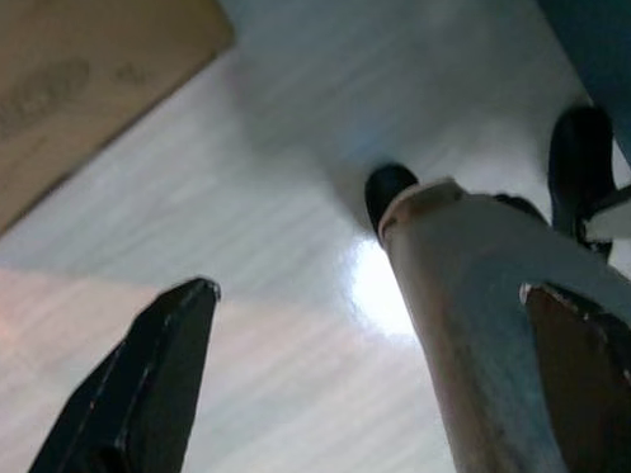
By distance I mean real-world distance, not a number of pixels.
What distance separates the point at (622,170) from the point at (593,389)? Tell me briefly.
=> Estimated: 600mm.
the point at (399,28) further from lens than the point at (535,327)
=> yes
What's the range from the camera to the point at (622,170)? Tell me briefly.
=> Maybe 586mm.
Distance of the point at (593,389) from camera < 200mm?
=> yes
